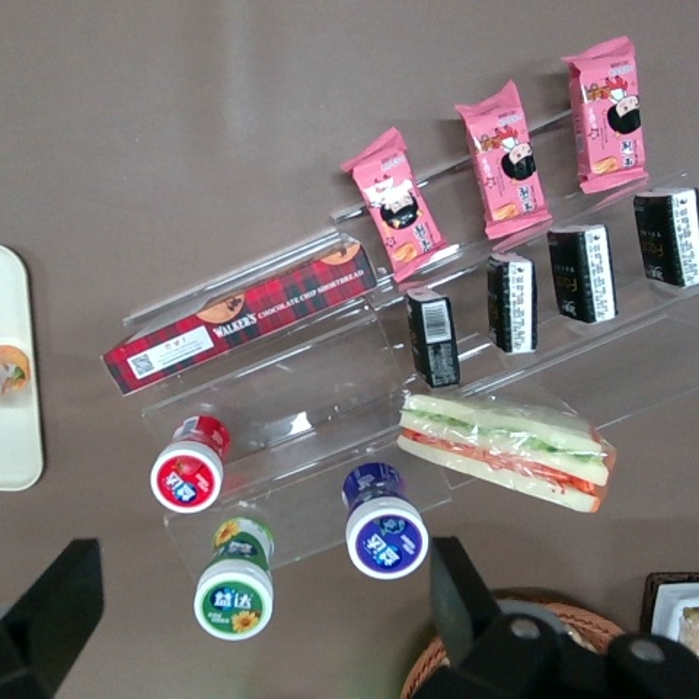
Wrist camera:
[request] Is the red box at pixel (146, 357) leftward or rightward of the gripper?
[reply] Left.
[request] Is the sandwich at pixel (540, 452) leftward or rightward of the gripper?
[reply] Right.
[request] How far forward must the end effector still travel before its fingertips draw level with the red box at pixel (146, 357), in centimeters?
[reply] 32.3 cm.
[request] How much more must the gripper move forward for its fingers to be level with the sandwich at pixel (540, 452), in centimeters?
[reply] 20.8 cm.
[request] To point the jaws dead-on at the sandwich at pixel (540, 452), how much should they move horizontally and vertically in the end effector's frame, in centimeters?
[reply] Right 16.2 cm / down 4.0 cm.
